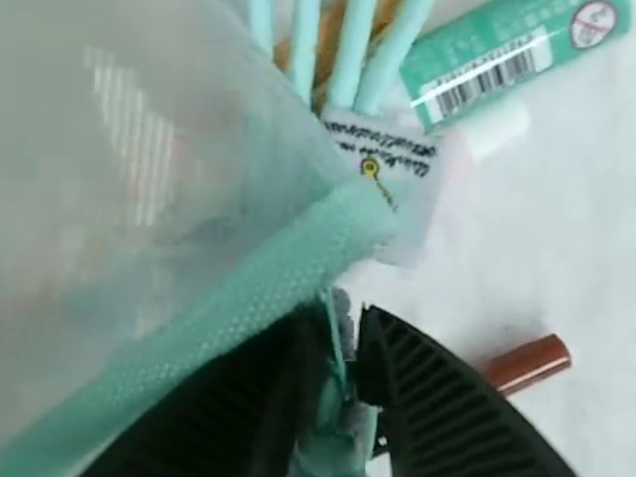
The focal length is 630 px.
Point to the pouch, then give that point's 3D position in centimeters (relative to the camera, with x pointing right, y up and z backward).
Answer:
(88, 141), at (-5.5, 2.3, -15.8)

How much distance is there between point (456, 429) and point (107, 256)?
98 millimetres

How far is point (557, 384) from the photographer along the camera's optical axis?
0.168m

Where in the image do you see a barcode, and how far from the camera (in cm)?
[482, 78], 15.0 cm

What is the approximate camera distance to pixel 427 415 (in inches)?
3.98

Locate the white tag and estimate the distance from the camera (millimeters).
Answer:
(391,164), 151 millimeters

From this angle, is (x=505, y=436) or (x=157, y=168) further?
(x=157, y=168)

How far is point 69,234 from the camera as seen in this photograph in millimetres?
161

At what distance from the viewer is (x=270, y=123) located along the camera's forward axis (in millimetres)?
155

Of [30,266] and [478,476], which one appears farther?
[30,266]

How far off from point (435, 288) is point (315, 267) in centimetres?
5.4

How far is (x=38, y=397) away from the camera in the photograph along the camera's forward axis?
0.170m

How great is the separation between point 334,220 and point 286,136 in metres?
0.041

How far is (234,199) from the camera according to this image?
0.154 meters

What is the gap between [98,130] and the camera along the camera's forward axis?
0.517 feet

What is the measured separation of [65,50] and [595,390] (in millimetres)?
162

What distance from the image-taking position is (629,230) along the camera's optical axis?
0.539 ft

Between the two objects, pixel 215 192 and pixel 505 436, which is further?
pixel 215 192

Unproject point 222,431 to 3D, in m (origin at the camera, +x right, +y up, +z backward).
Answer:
(-0.015, -0.030, -0.100)

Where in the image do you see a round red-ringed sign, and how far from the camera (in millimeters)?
(594,20), 147 millimeters

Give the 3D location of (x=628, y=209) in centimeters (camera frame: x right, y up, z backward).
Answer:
(8.3, 0.8, -16.4)

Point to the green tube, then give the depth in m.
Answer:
(522, 34), 0.147 m
